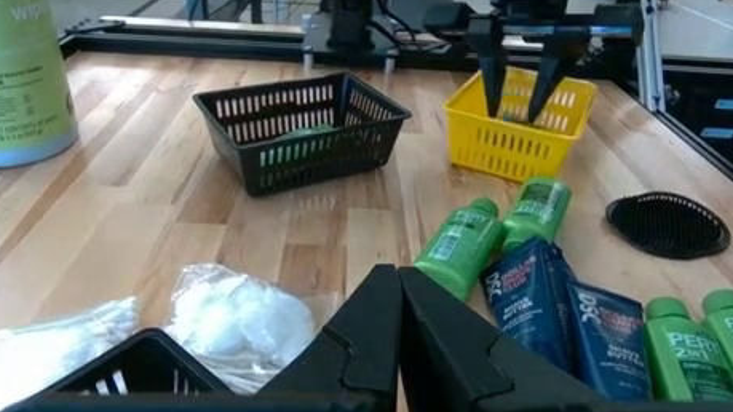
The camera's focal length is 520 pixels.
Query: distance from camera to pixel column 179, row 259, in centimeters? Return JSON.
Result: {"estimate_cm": 33.8}
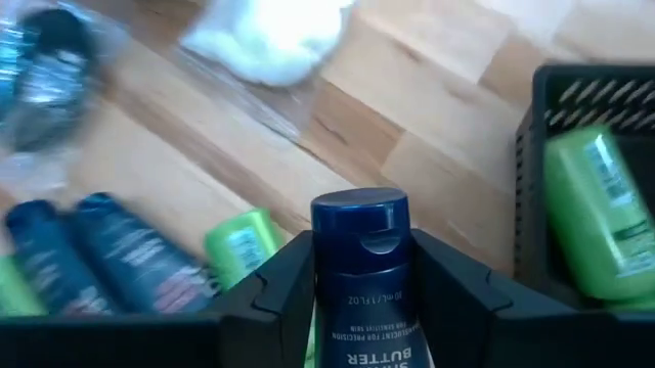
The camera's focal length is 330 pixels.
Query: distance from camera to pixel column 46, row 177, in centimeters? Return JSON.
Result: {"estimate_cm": 21.6}
